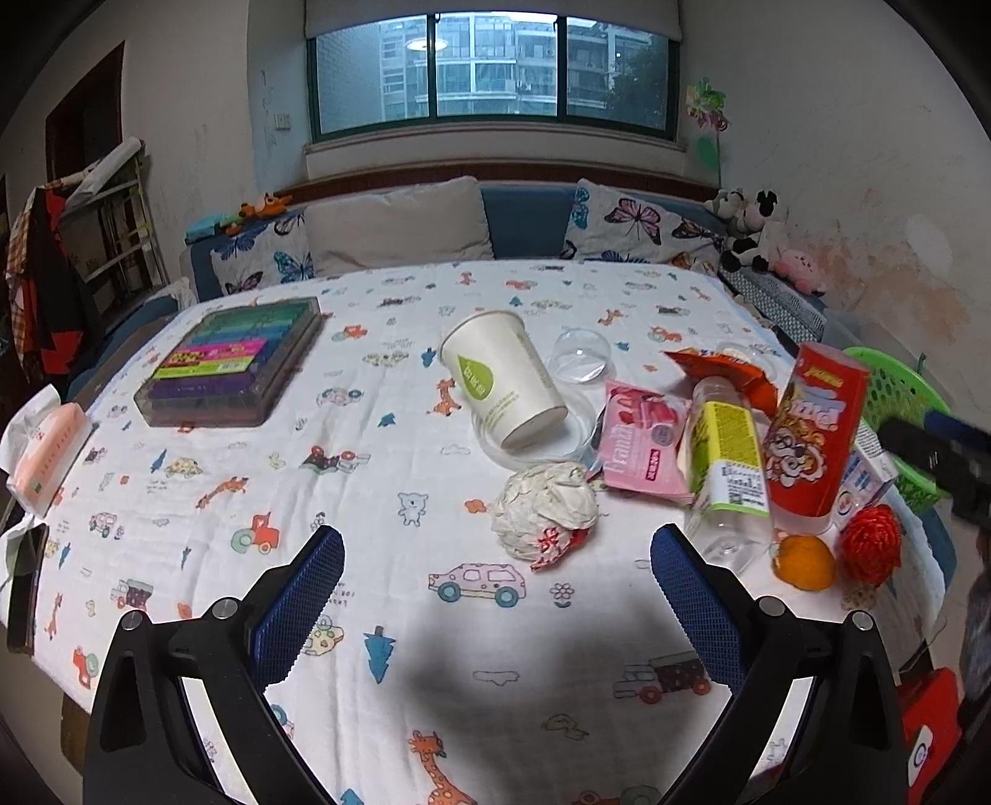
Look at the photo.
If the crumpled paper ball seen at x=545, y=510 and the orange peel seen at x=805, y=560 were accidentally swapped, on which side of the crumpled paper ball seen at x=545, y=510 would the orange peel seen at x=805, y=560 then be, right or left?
Left
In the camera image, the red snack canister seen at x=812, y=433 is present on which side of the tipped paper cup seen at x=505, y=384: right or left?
Right
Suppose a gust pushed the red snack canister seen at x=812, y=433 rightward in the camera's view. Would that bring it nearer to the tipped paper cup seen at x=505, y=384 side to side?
No
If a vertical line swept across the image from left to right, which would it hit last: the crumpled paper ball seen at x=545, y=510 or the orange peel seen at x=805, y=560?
The orange peel
